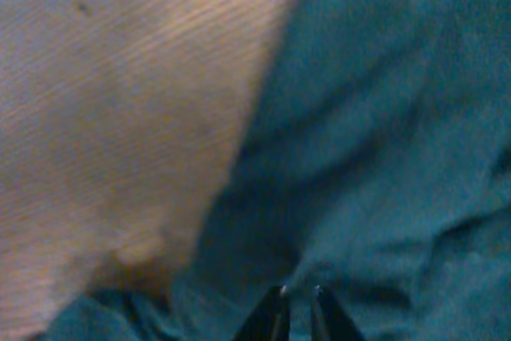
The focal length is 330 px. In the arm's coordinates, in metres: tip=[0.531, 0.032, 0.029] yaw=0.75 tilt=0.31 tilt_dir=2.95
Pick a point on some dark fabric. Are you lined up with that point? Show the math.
Dark fabric: pixel (424, 194)
Spot straight below the gripper: (313, 263)
Gap right in the image ≈ 0.038 m
Gap up in the image ≈ 0.028 m
Image right, in the arm's axes = (cos(yaw), sin(yaw)) = (cos(0.75), sin(0.75)) = (0.732, 0.682)
Image up, in the arm's axes = (-sin(yaw), cos(yaw)) = (-0.682, 0.732)
Move = gap right × image right + gap up × image up = 0.038 × (0.732, 0.682) + 0.028 × (-0.682, 0.732) = (0.009, 0.046) m
Target = tip + move = (0.531, 0.032) + (0.009, 0.046) = (0.540, 0.078) m
Length of the move = √(0.009² + 0.046²) = 0.047 m
Lined up (within 0.02 m)? 0.047 ≥ 0.02, so no
